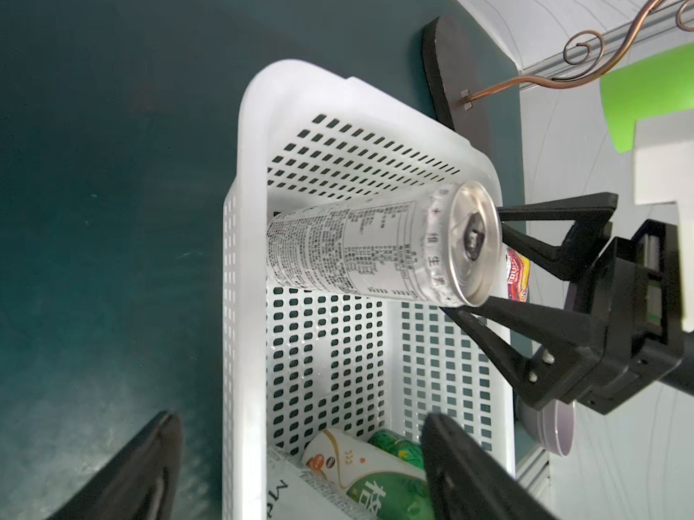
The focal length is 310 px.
In which vertical direction within the image would the gripper move away from the green can @ (386, 440)?
Answer: up
Please say which is farther from the gripper's fingertips: the silver-white printed can @ (411, 243) or the basket @ (349, 363).
Answer: the basket
For the gripper to distance itself from the green can @ (386, 440), does it need to move left or right?
Answer: left
Is the silver-white printed can @ (411, 243) a place that the green can @ (386, 440) reaches by moving closer to the camera or farther from the camera?
Answer: closer
